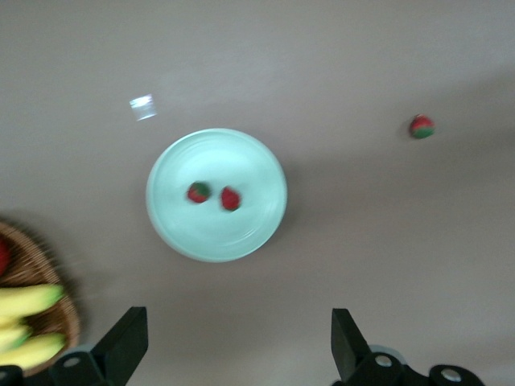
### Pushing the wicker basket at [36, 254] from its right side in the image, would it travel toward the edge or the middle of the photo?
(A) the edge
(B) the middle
(A)

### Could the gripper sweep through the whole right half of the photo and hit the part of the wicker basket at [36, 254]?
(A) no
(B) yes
(A)

